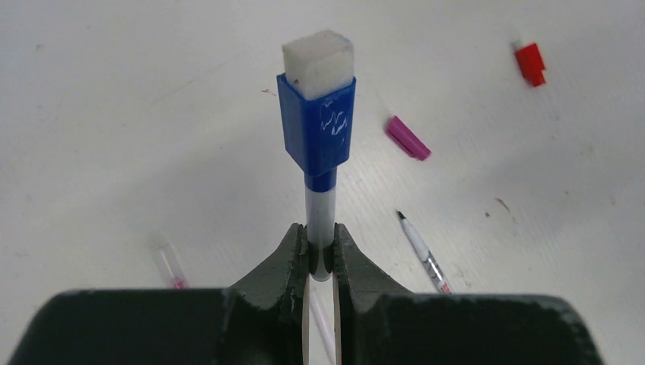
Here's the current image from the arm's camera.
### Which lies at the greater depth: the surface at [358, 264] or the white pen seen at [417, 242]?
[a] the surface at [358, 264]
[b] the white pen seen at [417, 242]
[b] the white pen seen at [417, 242]

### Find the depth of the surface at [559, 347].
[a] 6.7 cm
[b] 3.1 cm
[b] 3.1 cm

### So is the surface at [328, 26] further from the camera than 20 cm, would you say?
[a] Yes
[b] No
[a] Yes

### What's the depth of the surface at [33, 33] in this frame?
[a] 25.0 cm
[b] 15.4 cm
[a] 25.0 cm

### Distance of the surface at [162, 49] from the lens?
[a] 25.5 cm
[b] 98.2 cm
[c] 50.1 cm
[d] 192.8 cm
[a] 25.5 cm

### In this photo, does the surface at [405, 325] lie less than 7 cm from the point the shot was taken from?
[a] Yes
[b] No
[a] Yes

